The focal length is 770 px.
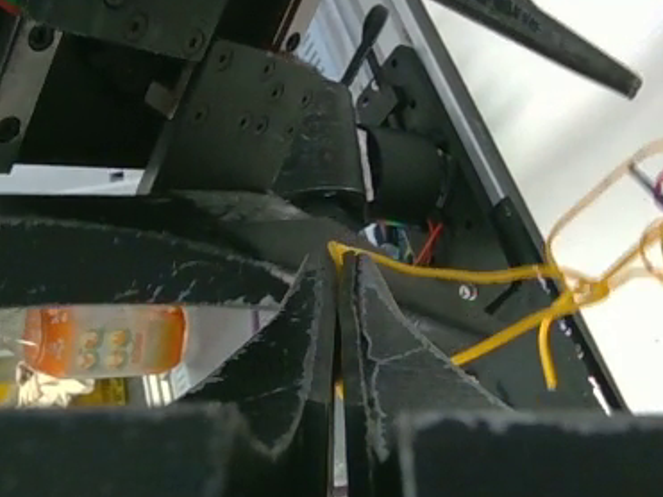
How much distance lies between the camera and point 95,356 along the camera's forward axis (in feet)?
2.501

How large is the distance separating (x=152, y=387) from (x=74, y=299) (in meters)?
0.755

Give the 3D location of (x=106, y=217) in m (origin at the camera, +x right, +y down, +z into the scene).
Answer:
(-0.046, -0.007, 0.158)

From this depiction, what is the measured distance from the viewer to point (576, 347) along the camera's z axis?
0.415 meters

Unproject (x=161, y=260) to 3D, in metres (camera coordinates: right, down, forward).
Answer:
(-0.036, 0.002, 0.164)

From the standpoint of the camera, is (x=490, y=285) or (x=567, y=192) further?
(x=490, y=285)

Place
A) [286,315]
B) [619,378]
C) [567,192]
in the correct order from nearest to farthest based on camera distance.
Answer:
1. [286,315]
2. [619,378]
3. [567,192]

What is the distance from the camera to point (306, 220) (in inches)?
7.94

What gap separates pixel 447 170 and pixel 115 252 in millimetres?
350

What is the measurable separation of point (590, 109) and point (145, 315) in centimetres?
51.8

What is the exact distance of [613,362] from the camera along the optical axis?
39.7 cm

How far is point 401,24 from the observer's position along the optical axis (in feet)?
1.786

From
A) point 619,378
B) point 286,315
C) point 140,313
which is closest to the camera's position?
point 286,315

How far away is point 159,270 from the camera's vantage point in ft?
0.542

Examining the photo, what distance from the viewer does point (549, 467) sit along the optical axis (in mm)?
33

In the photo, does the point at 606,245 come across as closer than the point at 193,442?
No

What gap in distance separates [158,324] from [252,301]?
64.4 cm

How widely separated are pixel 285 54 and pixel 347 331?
0.378ft

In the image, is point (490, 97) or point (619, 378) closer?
point (619, 378)

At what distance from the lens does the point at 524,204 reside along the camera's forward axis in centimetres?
45.4

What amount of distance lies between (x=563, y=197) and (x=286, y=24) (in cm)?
26.9

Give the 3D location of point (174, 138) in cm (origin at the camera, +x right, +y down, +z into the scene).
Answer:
(-3.7, -2.6, 18.1)

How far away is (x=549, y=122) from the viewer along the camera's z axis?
43.4 cm
